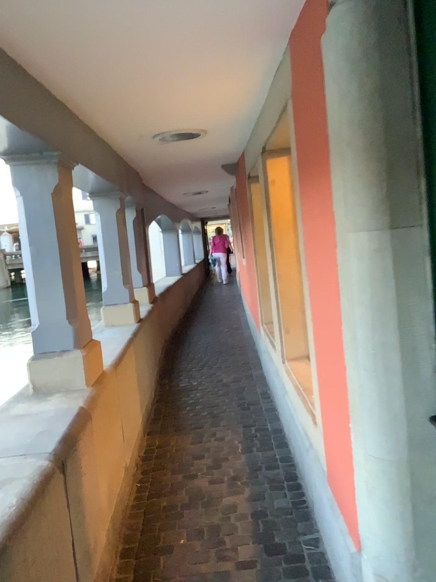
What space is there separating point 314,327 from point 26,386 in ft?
4.76

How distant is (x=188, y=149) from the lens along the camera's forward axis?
4.35 metres

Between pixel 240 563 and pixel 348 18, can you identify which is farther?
pixel 240 563

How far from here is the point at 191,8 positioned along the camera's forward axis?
163 centimetres

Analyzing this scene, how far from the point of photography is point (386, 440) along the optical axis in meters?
1.52

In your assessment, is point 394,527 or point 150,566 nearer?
point 394,527

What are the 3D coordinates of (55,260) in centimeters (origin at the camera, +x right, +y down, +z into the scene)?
(-79, -15, 266)

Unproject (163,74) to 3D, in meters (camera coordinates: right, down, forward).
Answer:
(-0.23, -0.90, 2.28)

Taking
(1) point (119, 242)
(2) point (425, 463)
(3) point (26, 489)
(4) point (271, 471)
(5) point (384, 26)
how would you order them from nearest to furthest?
(5) point (384, 26) < (2) point (425, 463) < (3) point (26, 489) < (4) point (271, 471) < (1) point (119, 242)

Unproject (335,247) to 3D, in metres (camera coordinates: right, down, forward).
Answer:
(0.33, -0.12, 1.56)

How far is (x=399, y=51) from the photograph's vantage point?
4.51 feet

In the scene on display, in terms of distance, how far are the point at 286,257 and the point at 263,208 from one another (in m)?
0.39

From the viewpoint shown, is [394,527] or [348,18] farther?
[394,527]

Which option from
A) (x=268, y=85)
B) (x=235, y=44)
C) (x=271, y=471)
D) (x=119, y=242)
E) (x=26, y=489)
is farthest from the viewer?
(x=119, y=242)

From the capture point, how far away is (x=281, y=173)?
335 cm

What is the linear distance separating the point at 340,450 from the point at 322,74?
1125 millimetres

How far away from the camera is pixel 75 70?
208 cm

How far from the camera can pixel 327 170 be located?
5.65 ft

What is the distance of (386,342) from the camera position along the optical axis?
1.47 metres

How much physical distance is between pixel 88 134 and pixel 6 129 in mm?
1271

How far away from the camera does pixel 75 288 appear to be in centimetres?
275

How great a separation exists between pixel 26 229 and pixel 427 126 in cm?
191

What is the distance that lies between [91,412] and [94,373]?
0.61 ft
